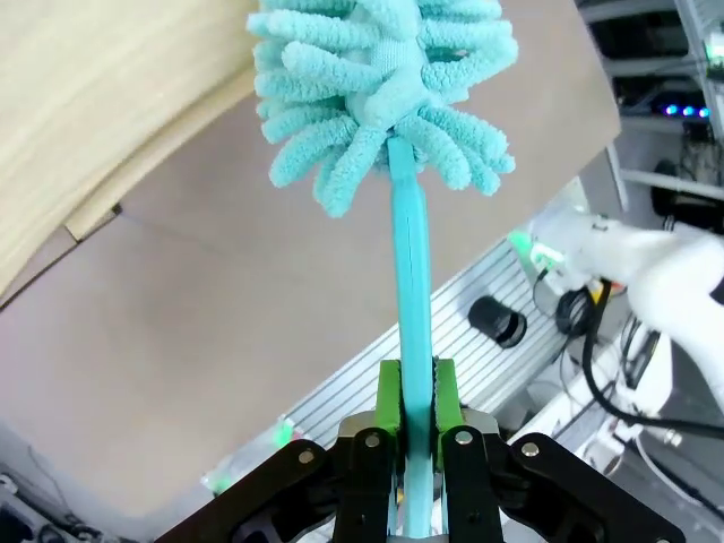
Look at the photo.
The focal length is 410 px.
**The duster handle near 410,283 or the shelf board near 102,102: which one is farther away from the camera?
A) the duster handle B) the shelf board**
B)

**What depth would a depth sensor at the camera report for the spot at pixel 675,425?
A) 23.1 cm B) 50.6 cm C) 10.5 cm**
B)

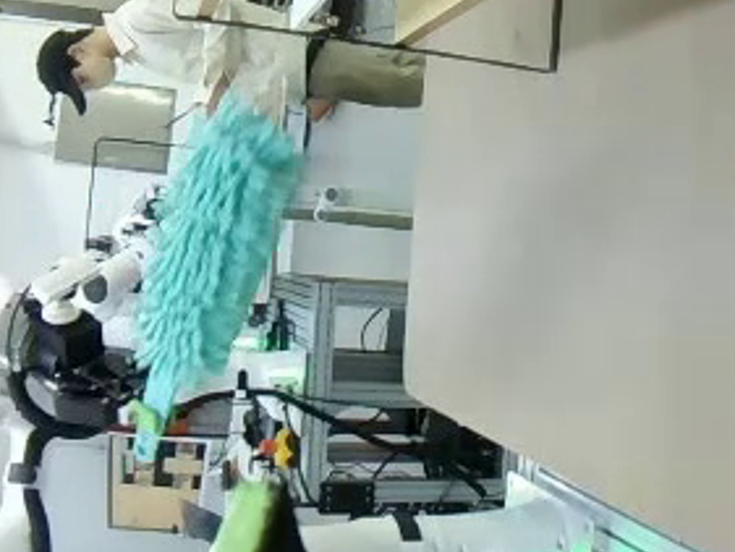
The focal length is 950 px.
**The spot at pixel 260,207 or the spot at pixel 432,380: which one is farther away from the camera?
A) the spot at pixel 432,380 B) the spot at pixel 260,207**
A)

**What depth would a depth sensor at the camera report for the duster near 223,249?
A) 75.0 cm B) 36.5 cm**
A)

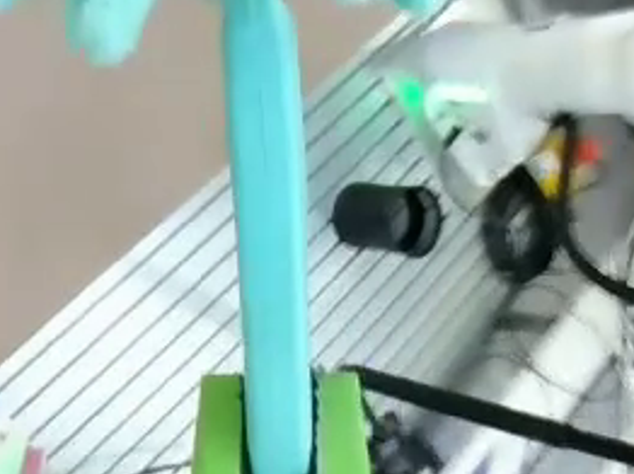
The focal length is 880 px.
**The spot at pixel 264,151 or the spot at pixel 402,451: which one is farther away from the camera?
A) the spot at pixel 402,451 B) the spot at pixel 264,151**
A)

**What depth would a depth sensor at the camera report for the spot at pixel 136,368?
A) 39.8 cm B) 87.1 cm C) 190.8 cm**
B)

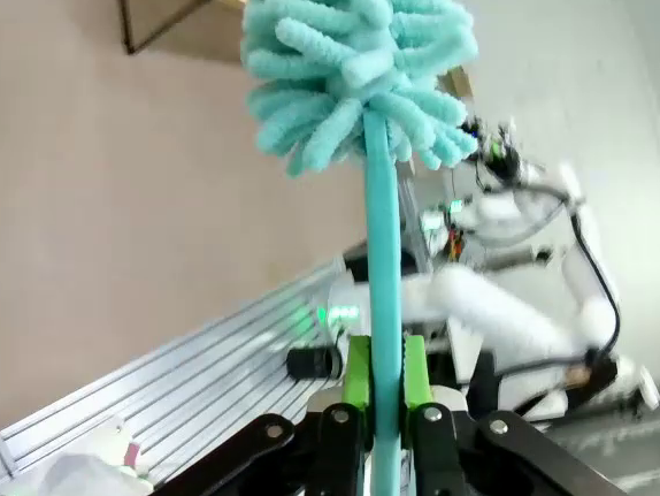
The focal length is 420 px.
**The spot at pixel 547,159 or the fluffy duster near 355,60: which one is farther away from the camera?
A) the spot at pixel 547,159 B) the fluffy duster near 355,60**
A)

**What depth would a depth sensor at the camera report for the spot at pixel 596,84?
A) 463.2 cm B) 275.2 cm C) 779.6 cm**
B)

